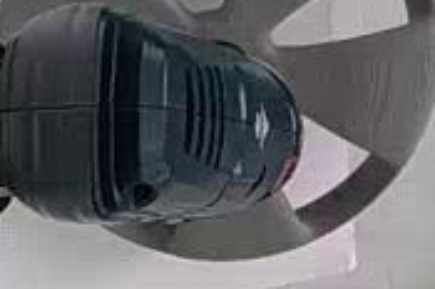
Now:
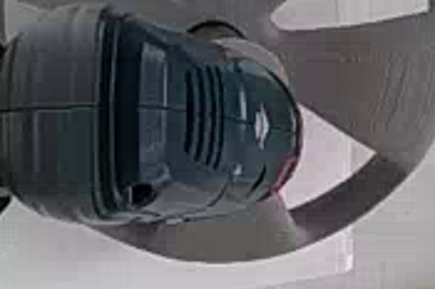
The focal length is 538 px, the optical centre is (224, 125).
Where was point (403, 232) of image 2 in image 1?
[408, 238]
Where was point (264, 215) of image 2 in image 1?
[266, 215]
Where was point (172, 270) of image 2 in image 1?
[187, 273]
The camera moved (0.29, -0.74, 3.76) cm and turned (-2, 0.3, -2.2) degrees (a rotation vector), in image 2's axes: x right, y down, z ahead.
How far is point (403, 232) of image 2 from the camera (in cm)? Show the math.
Match in image 1: (408, 238)
Lens distortion: small
With the camera's turn undone = (408, 238) rotated by (2, -0.3, 2.2) degrees = (400, 225)
Disparity in y = 225 - 232 = -7 px, too small to triangulate
Estimated depth ≈ 120.0 cm
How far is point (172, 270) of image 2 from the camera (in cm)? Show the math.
Match in image 1: (187, 273)
Lens distortion: small
With the camera's turn undone = (187, 273) rotated by (2, -0.3, 2.2) degrees = (179, 251)
Disparity in y = 251 - 270 = -19 px
Pixels from centre = 251 - 125 = 126 px
Depth = (focal length × move down - pixels from centre × move ahead) / disparity = (538 × (-0.74) - 126 × 3.76) / (-19) = (-398.12 - 473.76) / (-19) = -871.88 / (-19) = 45.9 cm
